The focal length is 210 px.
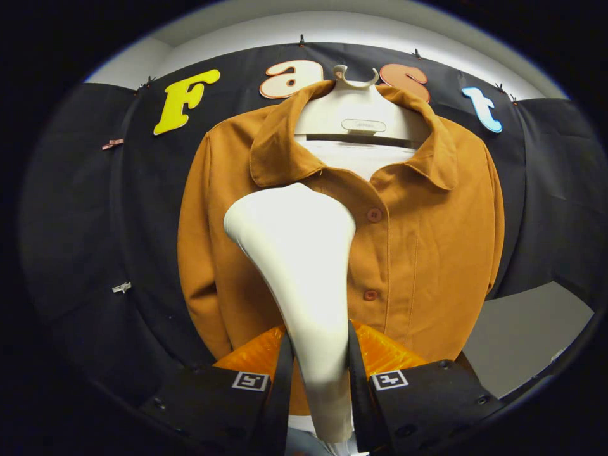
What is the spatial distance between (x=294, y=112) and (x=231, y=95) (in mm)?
591

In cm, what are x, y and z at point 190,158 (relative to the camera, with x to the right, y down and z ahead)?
(-37.6, -26.6, 57.6)

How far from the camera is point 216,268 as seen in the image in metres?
0.215

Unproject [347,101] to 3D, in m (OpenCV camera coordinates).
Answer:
(0.047, -0.175, 0.199)

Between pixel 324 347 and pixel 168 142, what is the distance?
0.805 m

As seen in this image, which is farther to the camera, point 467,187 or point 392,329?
point 392,329

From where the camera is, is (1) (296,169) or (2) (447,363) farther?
(1) (296,169)

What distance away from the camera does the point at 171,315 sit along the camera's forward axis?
69.5 cm

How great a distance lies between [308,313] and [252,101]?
715 mm

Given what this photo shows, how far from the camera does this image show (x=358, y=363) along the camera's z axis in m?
0.076

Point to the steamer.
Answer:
(298, 253)

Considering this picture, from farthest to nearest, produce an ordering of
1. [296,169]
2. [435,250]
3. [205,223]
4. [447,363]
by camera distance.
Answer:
[205,223] > [435,250] > [296,169] > [447,363]

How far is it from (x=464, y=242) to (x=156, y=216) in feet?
2.759

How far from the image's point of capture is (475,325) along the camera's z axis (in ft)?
0.820

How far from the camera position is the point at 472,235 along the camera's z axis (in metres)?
0.188

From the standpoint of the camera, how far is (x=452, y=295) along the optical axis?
0.197 meters

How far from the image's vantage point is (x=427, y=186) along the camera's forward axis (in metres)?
0.186

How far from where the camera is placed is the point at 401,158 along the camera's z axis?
0.622 ft
